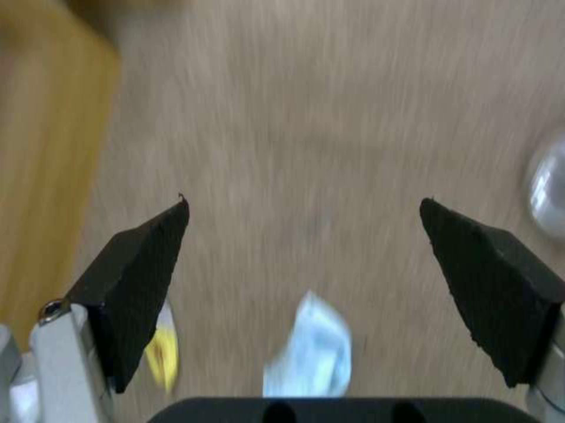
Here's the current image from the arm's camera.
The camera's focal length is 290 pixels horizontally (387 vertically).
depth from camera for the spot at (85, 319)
Close to 69 mm.
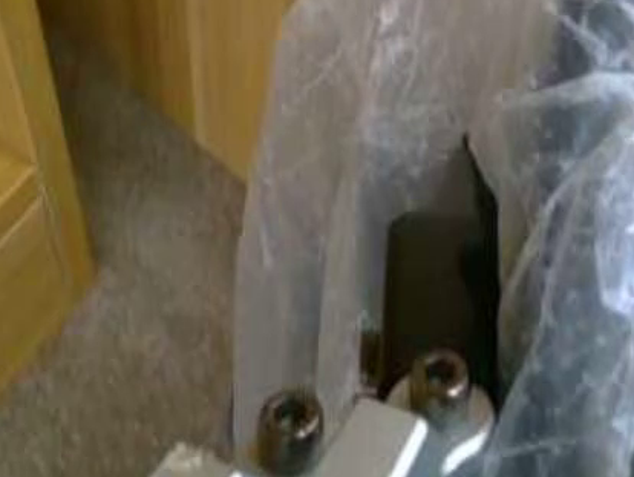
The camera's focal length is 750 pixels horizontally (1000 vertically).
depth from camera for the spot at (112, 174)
Close to 465 mm.
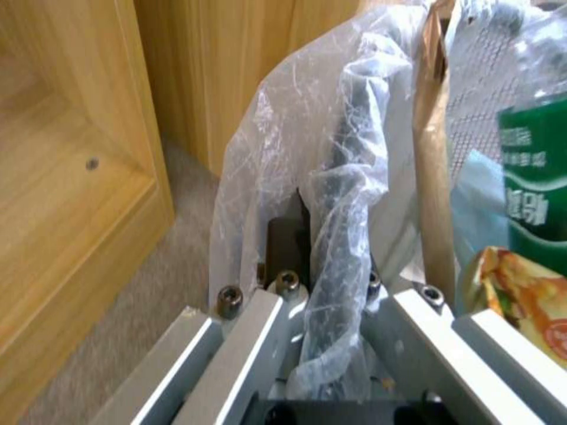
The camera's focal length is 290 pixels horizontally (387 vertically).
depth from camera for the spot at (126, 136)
Close to 364 mm.
